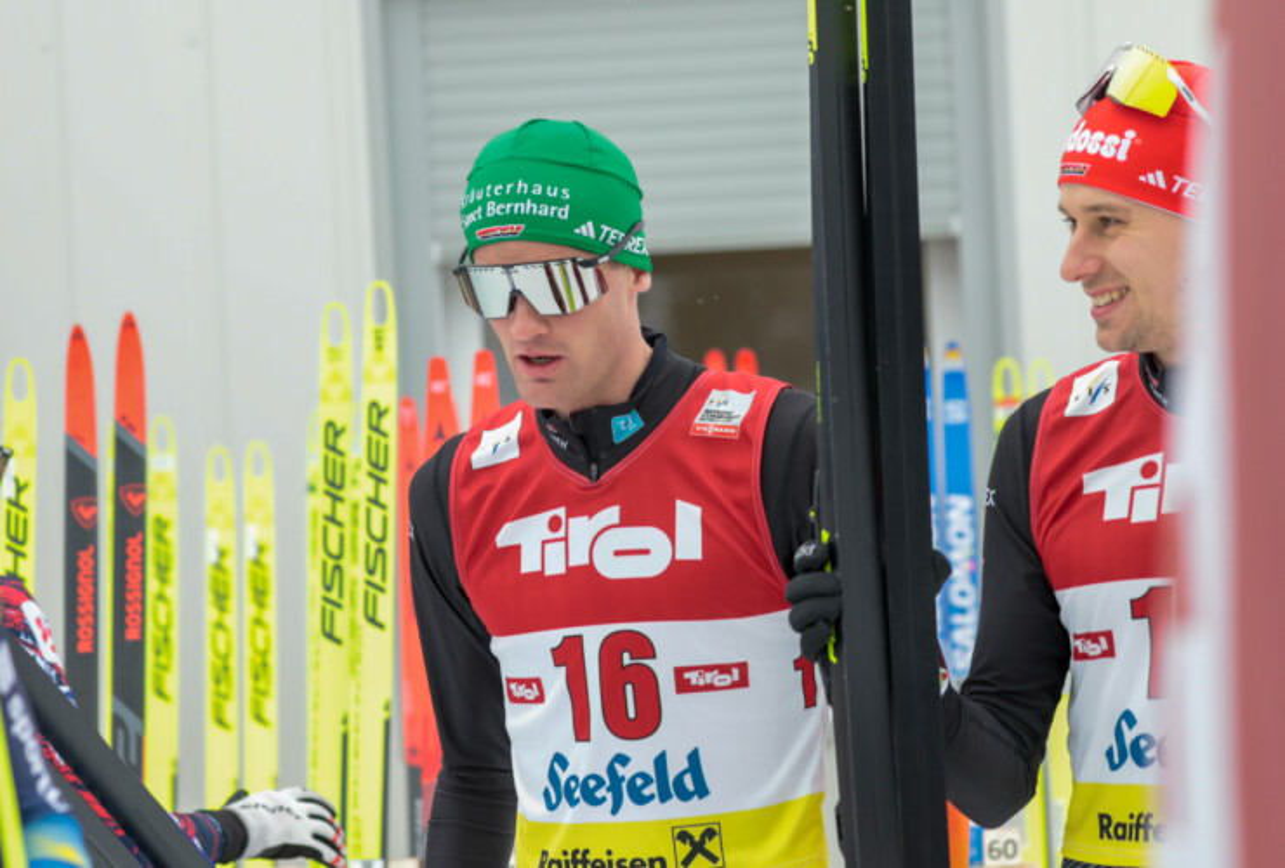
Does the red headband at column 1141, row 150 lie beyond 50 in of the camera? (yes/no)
Yes

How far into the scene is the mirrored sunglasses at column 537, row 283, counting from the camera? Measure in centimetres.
184.1 cm

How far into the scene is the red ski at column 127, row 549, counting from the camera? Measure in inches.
129.1 in

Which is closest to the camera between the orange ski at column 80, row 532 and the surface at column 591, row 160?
The surface at column 591, row 160

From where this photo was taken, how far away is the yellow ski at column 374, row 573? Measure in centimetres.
320.5 cm

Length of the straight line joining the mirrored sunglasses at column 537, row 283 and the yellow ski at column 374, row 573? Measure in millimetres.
1436 mm

